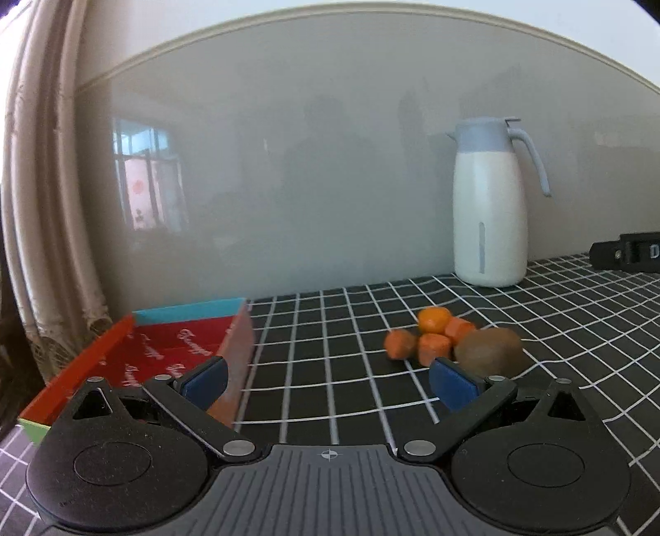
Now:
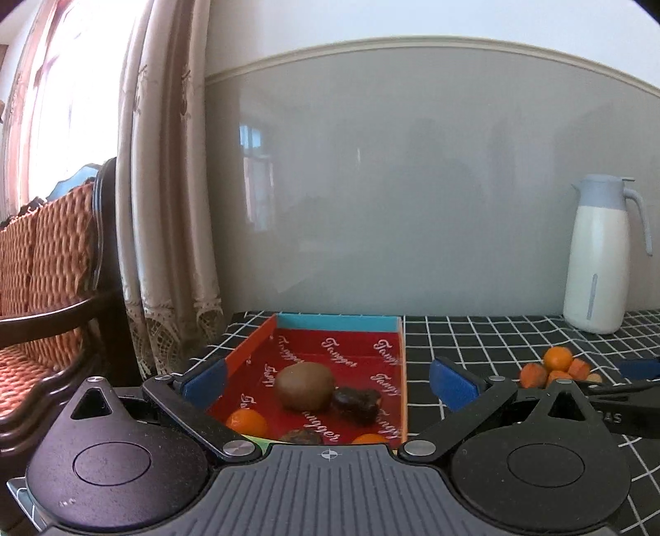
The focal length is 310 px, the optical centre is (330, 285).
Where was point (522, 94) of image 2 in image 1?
[389, 51]
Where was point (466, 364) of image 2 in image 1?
[330, 338]
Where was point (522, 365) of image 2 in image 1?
[396, 332]
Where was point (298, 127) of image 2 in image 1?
[158, 121]
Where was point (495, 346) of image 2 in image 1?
[368, 315]
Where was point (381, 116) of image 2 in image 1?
[235, 96]
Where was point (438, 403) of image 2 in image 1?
[287, 385]
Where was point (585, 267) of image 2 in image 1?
[470, 217]
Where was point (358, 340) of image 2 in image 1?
[211, 327]
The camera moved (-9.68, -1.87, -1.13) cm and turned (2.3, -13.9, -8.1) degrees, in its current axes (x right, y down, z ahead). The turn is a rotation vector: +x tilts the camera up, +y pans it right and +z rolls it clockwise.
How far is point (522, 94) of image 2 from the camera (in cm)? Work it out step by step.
Same point in image 1: (389, 51)
Lens distortion: too large to triangulate
Depth by eye ≈ 41.0 cm
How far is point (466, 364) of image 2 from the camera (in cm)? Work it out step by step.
Same point in image 1: (330, 338)
Lens distortion: too large to triangulate
Depth by eye ≈ 35.2 cm
